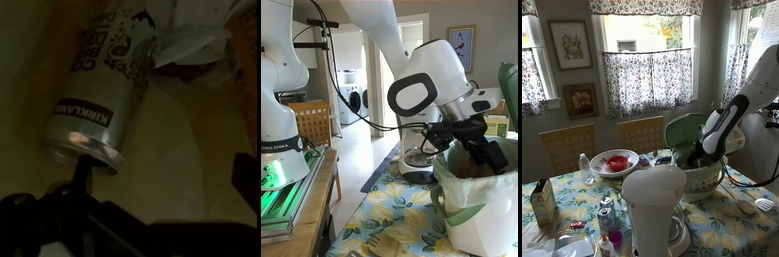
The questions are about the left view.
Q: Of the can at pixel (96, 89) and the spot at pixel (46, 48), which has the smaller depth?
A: the can at pixel (96, 89)
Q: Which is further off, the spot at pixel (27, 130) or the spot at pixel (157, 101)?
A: the spot at pixel (157, 101)
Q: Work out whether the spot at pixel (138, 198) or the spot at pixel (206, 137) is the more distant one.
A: the spot at pixel (206, 137)
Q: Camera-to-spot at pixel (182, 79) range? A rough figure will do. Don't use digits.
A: twenty-six centimetres
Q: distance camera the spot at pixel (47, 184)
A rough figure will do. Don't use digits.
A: sixteen centimetres
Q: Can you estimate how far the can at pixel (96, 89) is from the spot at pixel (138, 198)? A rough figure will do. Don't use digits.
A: eight centimetres
